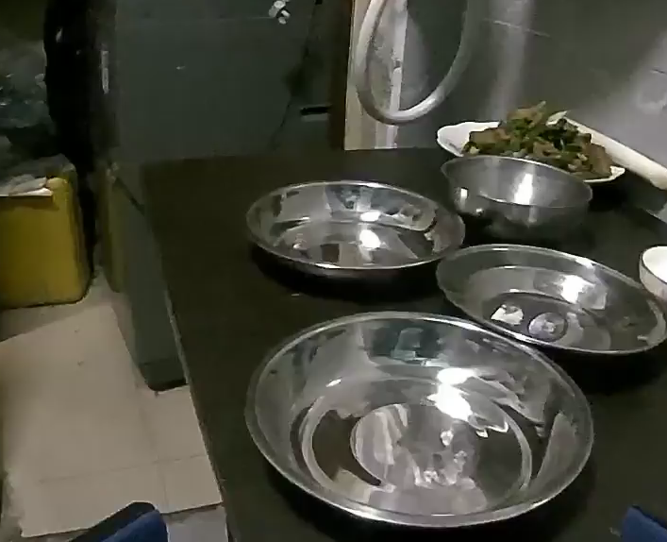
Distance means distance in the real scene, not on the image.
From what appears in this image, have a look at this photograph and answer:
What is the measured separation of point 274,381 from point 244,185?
35.9 cm

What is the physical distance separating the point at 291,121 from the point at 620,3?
0.80m

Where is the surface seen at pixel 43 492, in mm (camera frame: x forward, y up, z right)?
(1288, -428, -590)

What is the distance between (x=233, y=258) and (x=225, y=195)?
130 millimetres

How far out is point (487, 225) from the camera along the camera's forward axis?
554mm

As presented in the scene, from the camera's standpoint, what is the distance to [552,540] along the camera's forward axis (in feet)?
0.95

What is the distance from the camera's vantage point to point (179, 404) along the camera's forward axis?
1.57 m

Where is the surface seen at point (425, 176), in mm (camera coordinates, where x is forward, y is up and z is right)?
(724, 98, 94)

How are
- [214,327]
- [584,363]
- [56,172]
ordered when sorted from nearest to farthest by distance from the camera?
[584,363]
[214,327]
[56,172]

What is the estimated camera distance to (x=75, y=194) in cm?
182.2

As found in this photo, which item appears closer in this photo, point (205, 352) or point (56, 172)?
point (205, 352)

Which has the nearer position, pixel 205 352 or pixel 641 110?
pixel 205 352

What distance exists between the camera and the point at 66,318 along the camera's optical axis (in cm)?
185.6

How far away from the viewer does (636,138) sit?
0.70m

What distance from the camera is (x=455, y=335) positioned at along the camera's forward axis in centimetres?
39.4

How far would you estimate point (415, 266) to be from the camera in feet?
1.56

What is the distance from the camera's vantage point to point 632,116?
2.298ft

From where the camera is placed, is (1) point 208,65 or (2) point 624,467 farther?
(1) point 208,65

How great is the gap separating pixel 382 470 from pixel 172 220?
0.34 metres

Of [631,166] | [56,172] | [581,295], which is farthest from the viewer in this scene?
[56,172]

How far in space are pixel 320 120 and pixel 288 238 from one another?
2.982ft

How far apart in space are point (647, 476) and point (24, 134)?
1742 mm

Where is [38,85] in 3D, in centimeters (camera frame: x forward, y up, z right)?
(175.4, 50.9, -80.1)
